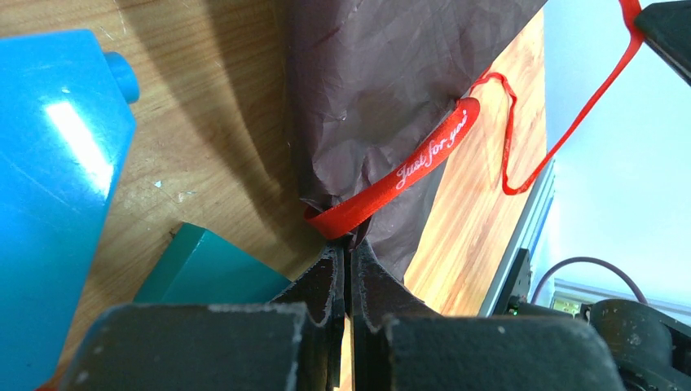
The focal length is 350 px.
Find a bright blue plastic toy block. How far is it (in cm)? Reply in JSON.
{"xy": [57, 163], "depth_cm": 5.3}
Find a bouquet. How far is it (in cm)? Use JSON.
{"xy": [383, 90], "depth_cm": 11.6}
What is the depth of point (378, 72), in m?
0.110
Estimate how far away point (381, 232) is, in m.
0.152
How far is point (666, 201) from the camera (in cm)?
51.7
